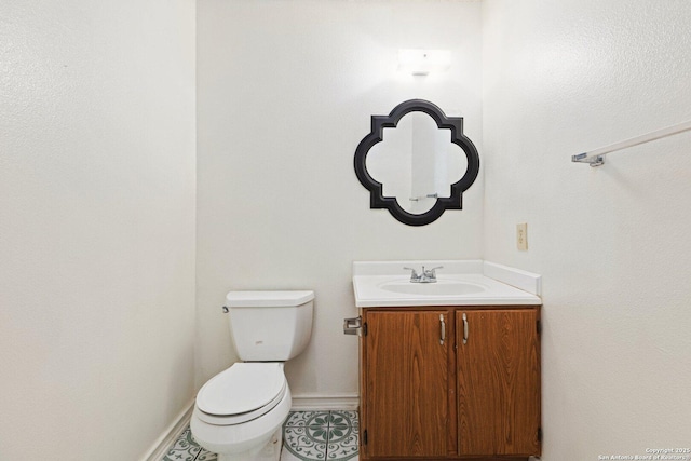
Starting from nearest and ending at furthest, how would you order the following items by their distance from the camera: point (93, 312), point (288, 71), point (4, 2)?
point (4, 2)
point (93, 312)
point (288, 71)

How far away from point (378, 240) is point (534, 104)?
1.03 metres

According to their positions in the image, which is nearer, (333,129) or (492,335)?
(492,335)

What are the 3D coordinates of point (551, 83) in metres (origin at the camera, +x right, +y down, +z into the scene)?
(0.81, -0.58, 1.25)

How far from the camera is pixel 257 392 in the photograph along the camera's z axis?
1.33 meters

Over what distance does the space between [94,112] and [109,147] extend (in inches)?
5.1

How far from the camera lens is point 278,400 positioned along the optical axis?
1.31m

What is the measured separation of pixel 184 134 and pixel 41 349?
48.4 inches

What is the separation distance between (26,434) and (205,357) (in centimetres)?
107

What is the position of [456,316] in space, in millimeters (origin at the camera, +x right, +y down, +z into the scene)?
(457, 357, 1321)

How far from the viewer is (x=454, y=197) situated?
1.93 meters

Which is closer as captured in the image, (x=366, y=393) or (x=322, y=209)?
(x=366, y=393)

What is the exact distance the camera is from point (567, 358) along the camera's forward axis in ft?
3.79

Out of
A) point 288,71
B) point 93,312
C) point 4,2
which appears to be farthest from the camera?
point 288,71

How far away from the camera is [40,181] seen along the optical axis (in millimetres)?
940

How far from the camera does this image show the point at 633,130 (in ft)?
2.94

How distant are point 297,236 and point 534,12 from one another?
5.13 feet

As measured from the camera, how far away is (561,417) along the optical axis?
1188mm

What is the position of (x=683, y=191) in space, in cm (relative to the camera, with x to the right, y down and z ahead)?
(81, -9, 76)

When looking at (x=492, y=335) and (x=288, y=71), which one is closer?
(x=492, y=335)

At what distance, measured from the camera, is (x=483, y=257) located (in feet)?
6.38

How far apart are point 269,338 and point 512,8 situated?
2.05 metres

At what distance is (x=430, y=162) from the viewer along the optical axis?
194cm
